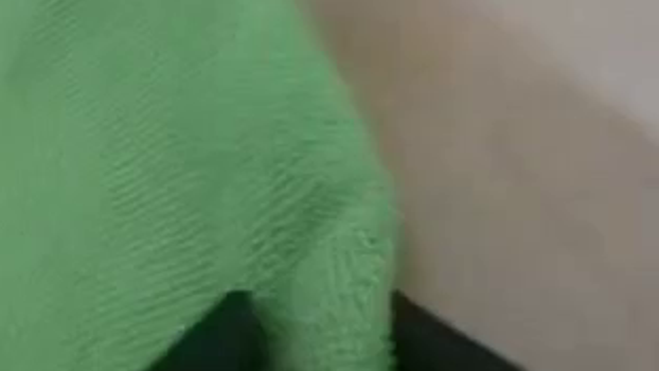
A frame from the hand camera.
- What's nearer the camera in this picture, pixel (340,124) or pixel (151,68)?
A: pixel (340,124)
B: pixel (151,68)
- A
- From this vantage point, how far off is pixel (433,75)?
A: 267mm
B: 127mm
- B
- Judging by depth only, is pixel (66,348) nearer to the viewer than pixel (73,126)?
A: Yes
B: No
- A
- In the actual world, pixel (340,124) is how far from pixel (132,238)?
A: 23mm
B: 89mm
C: 12mm
D: 45mm
- D
- Let me know the depth of pixel (132,238).
A: 70mm
B: 38mm
C: 21mm
D: 128mm
- D
- What distance is pixel (119,196) from the camera at?
A: 38mm
B: 88mm
C: 58mm
D: 133mm
- D
- How far does pixel (73,126) sit from pixel (119,196)?
A: 53mm
B: 24mm
- B
